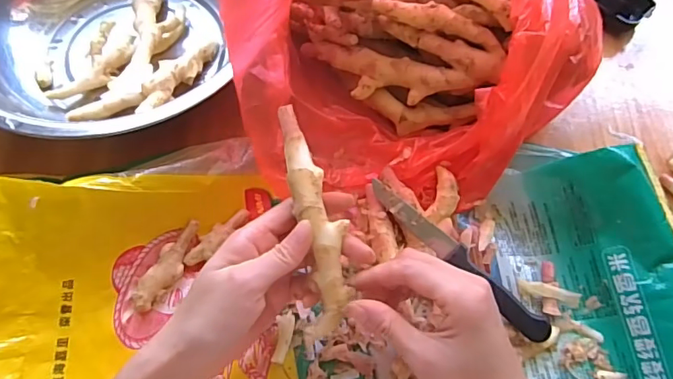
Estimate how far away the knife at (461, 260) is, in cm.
39.9
